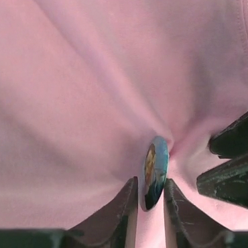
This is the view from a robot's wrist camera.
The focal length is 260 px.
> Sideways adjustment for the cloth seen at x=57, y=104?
5.0 cm left.
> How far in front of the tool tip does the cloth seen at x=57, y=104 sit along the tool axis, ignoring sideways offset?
2.9 cm.
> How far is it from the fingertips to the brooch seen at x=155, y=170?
1.1 cm.
